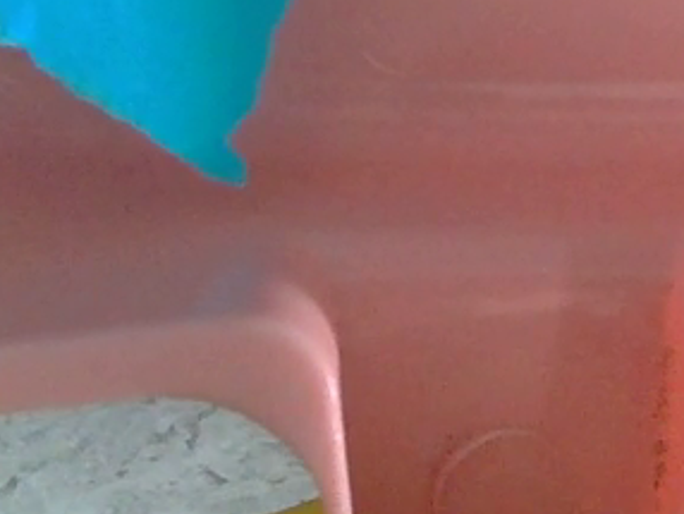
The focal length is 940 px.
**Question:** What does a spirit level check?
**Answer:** It checks whether a surface is level or upright.

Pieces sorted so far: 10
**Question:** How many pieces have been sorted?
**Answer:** 10 pieces

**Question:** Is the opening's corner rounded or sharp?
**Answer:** rounded

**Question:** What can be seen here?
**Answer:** A smooth pinkish-red surface with an opening, a jagged bright blue piece, a grey mottled surface and a sliver of yellow.

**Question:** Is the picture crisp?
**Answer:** No, it is rather soft and grainy, with little fine detail.

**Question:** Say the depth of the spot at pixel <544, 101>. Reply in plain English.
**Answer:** Looks like 8.3 cm.

